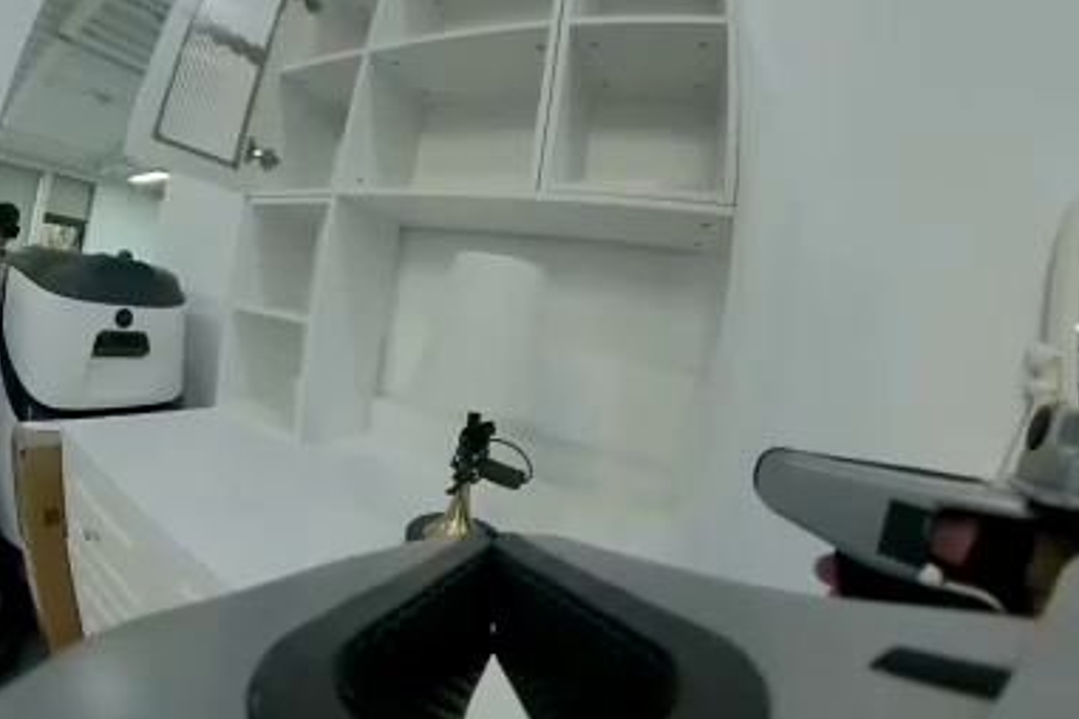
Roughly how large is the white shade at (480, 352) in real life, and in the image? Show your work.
Actual size ≈ 17.2 cm
Endpoints: (470, 407), (500, 255)
Size in the image = sqrt((500 - 470)^2 + (407 - 255)^2) = 155 px
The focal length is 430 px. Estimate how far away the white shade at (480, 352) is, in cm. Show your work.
Distance from the camera = focal length * actual size / size in the image = 430 * 17.2 / 155 = 47.7 cm
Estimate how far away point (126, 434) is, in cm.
65.2
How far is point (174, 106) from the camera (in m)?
0.706
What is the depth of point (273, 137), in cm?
94.3
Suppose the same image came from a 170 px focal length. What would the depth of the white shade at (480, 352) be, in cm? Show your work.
Distance from the camera = focal length * actual size / size in the image = 170 * 17.2 / 155 = 18.9 cm
